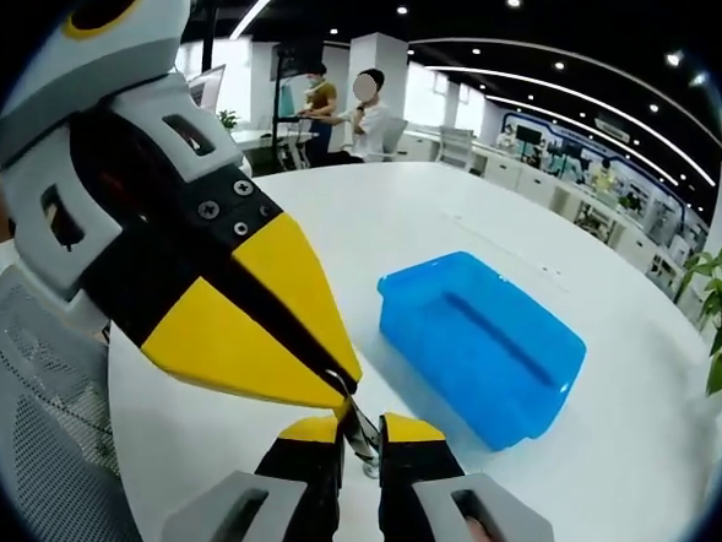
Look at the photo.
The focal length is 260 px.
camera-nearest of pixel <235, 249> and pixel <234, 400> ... Pixel <235, 249>
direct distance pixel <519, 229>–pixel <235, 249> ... 590 mm
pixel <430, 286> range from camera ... 255 mm
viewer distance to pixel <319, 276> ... 62 mm
